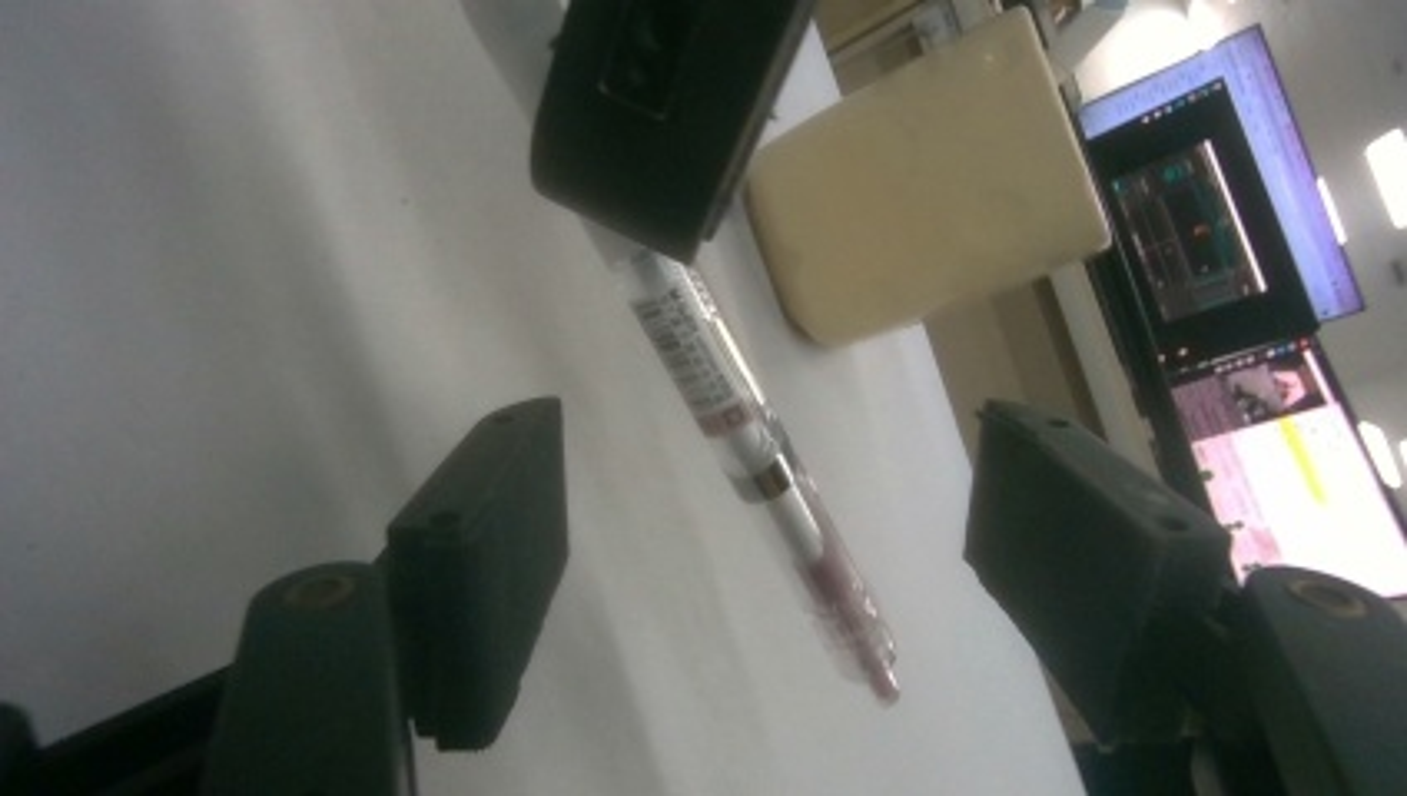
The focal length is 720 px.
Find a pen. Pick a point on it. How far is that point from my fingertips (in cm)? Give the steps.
Where the fingertips would meet: at (758, 454), depth ≈ 11.2 cm
Pen: at (671, 303), depth ≈ 10.0 cm
Forward = object depth - fingertip depth = 10.0 - 11.2 = -1.2 cm
Right of the fingertips ≈ -1.3 cm
Down from the fingertips ≈ -2.2 cm
Total distance = √(forward² + right² + down²) = √((-1.2)² + (-1.3)² + (-2.2)²) = 2.8 cm
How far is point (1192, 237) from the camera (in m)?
1.367
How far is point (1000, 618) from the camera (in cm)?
42.0
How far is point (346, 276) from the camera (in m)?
0.122
